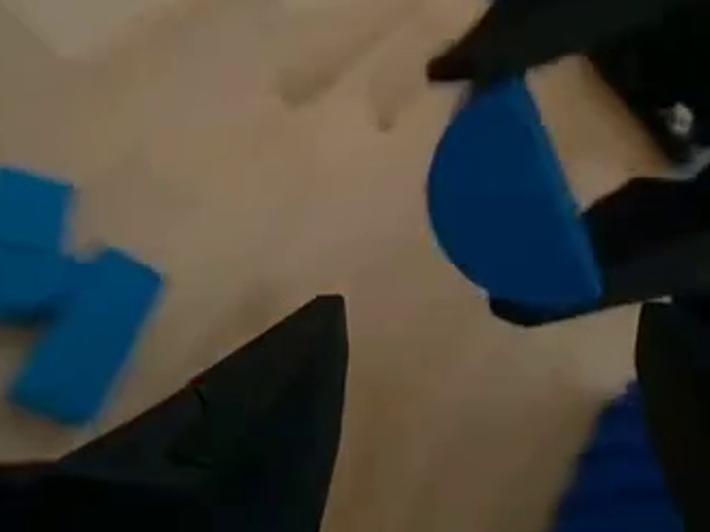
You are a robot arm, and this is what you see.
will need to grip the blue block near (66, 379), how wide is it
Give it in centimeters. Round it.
3 cm
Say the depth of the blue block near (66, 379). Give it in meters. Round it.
0.25 m
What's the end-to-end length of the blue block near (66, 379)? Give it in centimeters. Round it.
6 cm
